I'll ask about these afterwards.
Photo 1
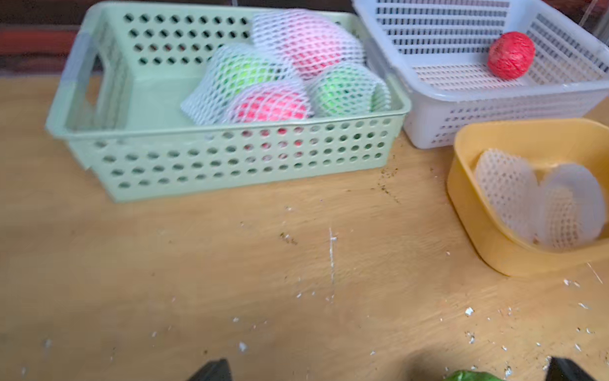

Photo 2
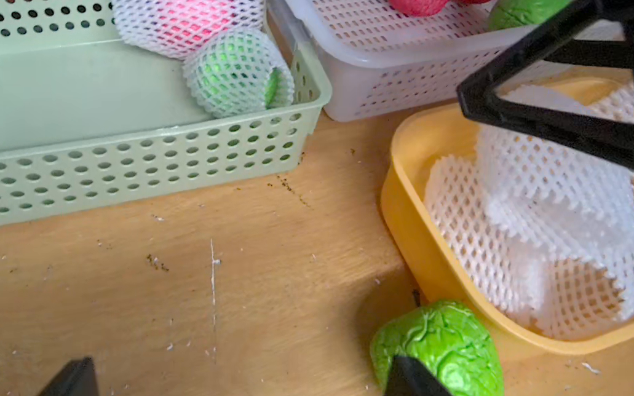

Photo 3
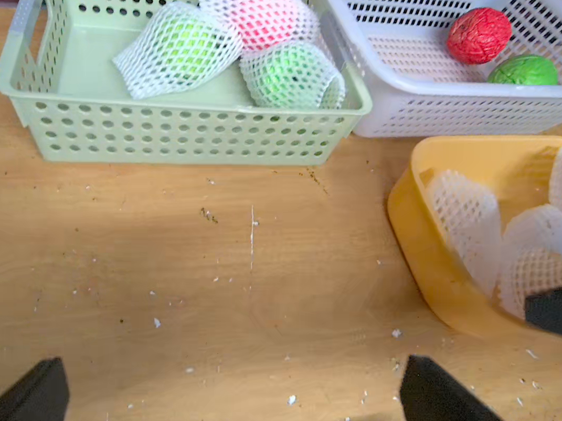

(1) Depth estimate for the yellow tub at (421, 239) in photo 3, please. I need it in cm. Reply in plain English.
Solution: 31.8 centimetres or so.
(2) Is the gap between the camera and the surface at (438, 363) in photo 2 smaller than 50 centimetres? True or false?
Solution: True.
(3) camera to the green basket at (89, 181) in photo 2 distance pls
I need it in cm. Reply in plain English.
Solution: Its depth is about 25.8 centimetres.
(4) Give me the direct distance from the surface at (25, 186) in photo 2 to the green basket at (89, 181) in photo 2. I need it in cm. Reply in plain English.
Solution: About 3.9 centimetres apart.
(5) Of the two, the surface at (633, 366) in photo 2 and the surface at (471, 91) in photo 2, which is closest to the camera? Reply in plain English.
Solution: Closer: the surface at (471, 91) in photo 2
